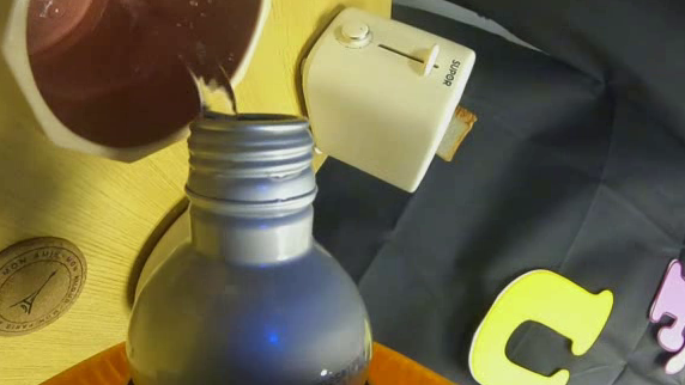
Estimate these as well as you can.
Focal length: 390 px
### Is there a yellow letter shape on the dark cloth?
Yes, a yellow letter shape lies on the dark cloth.

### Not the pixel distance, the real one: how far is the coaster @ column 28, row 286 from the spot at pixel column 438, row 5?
The straight-line distance between the coaster @ column 28, row 286 and the spot at pixel column 438, row 5 is 116.3 cm.

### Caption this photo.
Clear liquid is being poured into a metal bottle near a toaster on a wooden surface.

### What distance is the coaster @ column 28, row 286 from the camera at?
The coaster @ column 28, row 286 lies at roughly 19.9 cm from the camera.

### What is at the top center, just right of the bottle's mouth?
A cream-colored toaster

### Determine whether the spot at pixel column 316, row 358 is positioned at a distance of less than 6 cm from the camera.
No

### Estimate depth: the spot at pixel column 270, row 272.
The spot at pixel column 270, row 272 appears at a camera distance of 8.6 cm.

